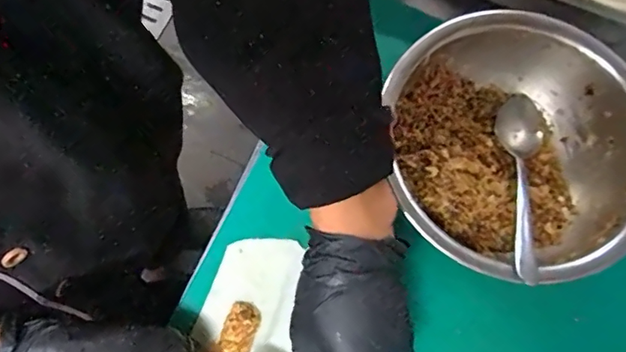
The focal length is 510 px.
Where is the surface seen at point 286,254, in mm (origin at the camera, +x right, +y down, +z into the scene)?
(-22, 65, 415)

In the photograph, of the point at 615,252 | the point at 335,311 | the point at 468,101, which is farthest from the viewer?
the point at 468,101

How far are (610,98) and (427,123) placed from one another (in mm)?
143

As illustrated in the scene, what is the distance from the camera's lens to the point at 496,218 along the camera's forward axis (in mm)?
422

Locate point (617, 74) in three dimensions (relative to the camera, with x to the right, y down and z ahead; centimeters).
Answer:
(23.8, -7.9, 42.3)

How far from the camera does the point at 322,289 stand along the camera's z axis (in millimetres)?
311

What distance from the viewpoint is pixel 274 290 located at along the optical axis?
0.41 metres

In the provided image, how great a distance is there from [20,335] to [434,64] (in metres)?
0.37

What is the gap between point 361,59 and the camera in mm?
335

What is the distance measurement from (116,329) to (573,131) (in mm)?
404

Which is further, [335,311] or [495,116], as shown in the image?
[495,116]

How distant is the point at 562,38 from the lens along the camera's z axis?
431 mm

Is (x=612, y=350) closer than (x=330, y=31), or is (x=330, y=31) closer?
(x=330, y=31)

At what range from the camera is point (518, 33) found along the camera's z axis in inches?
17.19

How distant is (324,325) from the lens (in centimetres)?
30.7

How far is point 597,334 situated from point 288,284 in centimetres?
26.7

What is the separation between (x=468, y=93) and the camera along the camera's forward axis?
0.46 metres

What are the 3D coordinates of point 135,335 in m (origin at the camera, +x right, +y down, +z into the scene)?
(-0.120, 0.107, 0.329)

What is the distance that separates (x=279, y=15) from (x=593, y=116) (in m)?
0.28

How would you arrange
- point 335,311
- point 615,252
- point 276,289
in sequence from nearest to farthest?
point 335,311
point 615,252
point 276,289

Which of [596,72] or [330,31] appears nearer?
[330,31]

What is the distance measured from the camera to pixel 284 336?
404mm

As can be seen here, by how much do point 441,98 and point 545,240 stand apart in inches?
5.67
